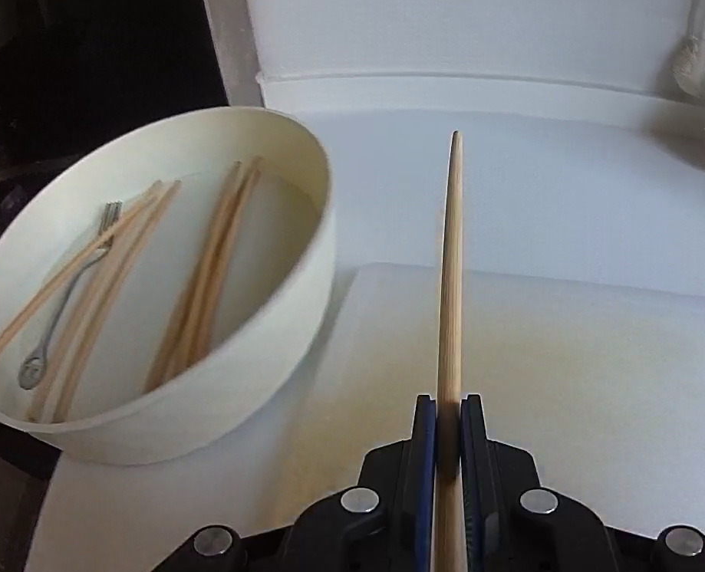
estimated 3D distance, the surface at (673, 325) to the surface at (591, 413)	87mm
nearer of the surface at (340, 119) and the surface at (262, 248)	The surface at (262, 248)
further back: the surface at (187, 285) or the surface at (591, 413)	The surface at (187, 285)
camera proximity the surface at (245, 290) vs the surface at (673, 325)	The surface at (673, 325)
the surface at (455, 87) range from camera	452mm
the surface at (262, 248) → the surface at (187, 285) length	58mm
